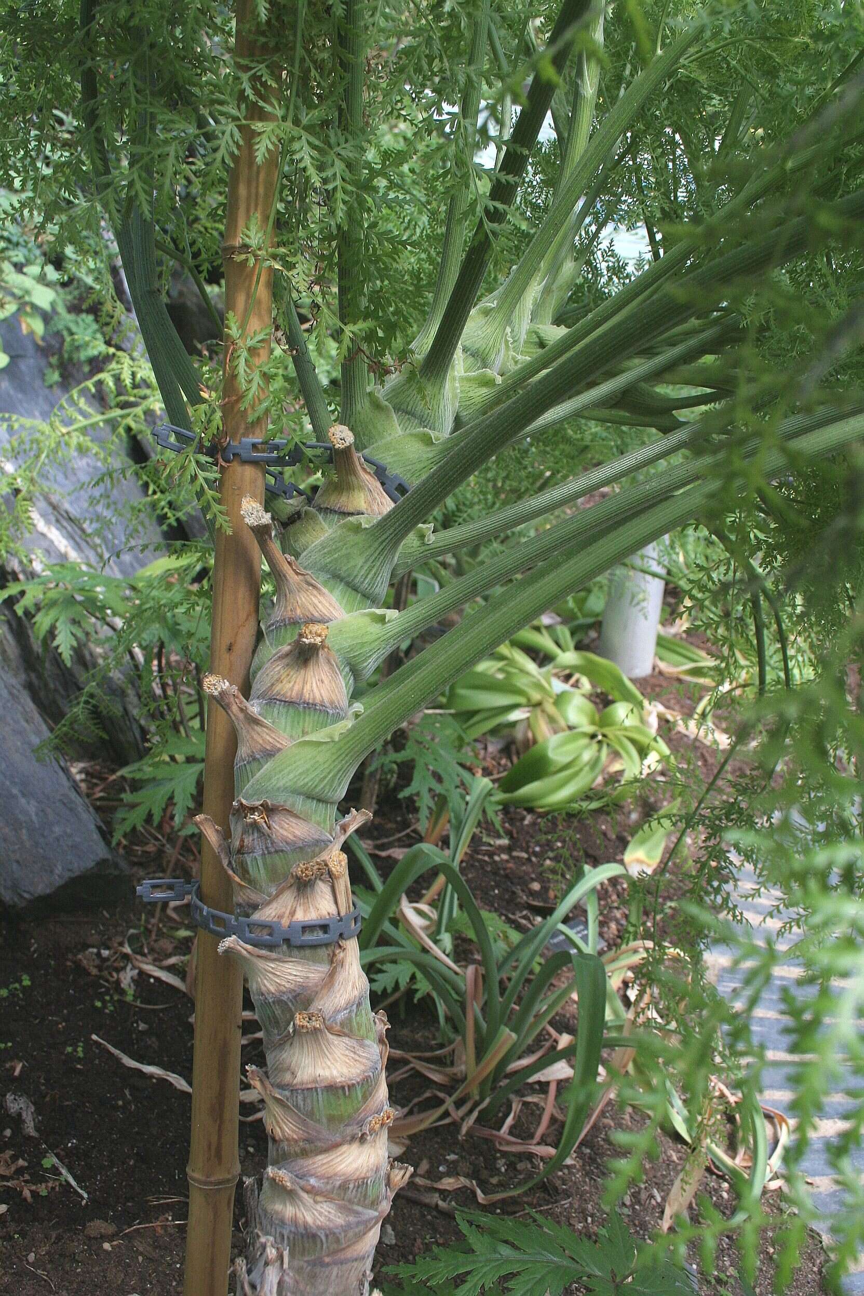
the white pvc pipe vs the surface at <51, 902> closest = the surface at <51, 902>
the plastic chain plant tie seen at <273, 459>/the surface at <527, 780> closer to camera = the plastic chain plant tie seen at <273, 459>
the surface at <145, 1040> camera distance = 4.5 ft
depth of the surface at <131, 1099> = 4.3 ft
